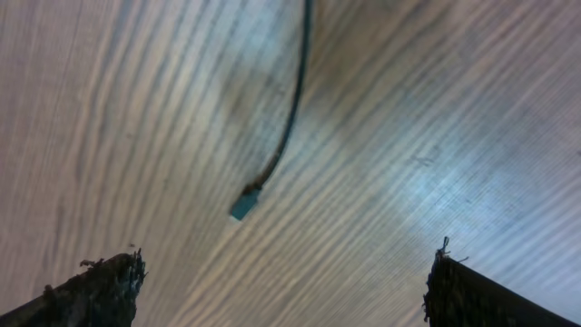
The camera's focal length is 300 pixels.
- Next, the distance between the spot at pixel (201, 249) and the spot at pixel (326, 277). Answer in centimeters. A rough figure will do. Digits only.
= 10
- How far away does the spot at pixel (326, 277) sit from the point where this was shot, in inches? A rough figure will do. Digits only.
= 9
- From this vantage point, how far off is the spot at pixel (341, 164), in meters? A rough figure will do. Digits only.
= 0.19
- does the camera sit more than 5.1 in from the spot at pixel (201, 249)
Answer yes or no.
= yes
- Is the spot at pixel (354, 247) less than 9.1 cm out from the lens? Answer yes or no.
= no
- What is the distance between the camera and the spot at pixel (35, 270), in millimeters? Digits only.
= 253
